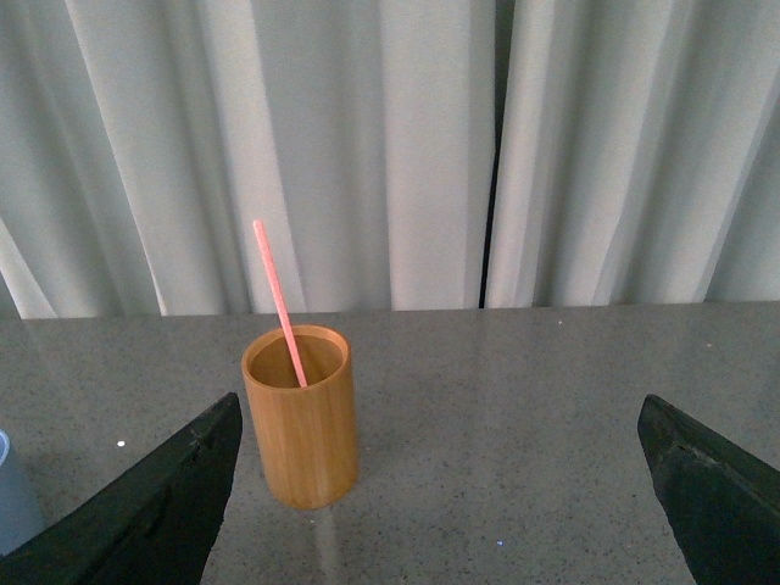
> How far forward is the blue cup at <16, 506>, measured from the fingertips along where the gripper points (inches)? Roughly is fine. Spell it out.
six inches
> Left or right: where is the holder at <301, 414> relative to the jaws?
left
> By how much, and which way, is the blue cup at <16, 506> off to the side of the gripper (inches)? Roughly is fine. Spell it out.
left eleven inches
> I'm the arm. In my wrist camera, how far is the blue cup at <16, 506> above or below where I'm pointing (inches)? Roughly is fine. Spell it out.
down nine inches
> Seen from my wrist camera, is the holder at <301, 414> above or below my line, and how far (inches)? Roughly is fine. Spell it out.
down seven inches
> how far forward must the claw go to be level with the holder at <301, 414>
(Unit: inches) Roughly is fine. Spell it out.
seven inches
